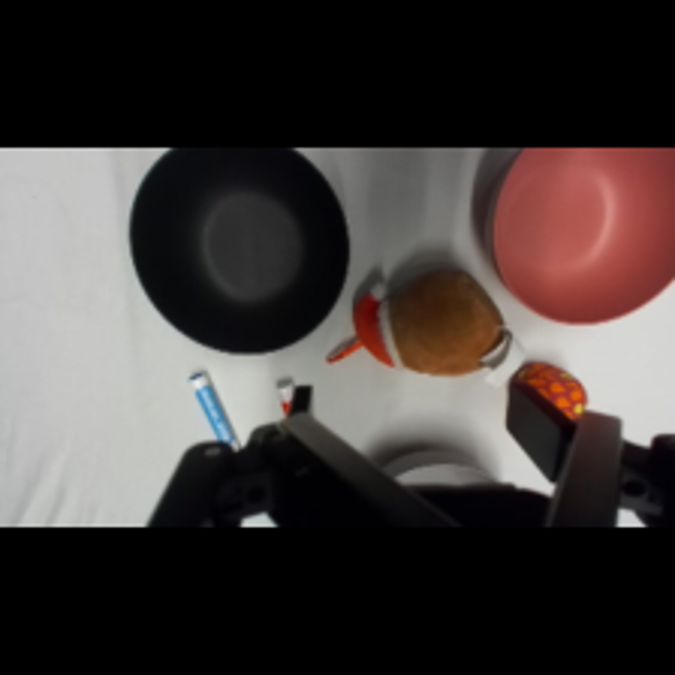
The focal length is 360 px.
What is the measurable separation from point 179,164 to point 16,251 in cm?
19.8

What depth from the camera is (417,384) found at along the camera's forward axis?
1.266 ft

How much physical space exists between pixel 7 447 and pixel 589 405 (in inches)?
24.81

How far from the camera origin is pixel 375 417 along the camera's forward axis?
39.4 cm

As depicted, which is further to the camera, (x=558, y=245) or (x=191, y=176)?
(x=558, y=245)

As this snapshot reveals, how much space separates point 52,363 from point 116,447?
10.8 cm

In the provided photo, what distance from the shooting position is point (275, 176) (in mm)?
314

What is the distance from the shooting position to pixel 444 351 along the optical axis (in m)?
0.30

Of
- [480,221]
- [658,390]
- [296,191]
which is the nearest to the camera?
[296,191]

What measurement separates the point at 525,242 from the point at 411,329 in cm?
15.2

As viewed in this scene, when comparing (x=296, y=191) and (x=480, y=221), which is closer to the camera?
(x=296, y=191)

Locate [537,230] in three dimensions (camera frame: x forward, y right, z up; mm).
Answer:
(344, 188, 106)

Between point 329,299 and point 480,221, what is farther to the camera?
point 480,221

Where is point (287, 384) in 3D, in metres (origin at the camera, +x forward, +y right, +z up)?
(0.372, -0.052, -0.043)

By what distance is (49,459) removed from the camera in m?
0.40

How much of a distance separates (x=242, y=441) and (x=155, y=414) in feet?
0.32

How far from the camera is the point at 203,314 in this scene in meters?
0.33

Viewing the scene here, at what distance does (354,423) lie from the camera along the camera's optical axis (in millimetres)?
396

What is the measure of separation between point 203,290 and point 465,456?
1.058 ft

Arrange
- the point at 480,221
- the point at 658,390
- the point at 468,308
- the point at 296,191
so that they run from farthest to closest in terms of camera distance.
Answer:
the point at 658,390
the point at 480,221
the point at 296,191
the point at 468,308

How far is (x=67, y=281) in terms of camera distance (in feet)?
1.15

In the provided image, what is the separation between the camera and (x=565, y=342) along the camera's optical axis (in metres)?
0.38

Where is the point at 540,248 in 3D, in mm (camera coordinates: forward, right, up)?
(348, 193, 89)
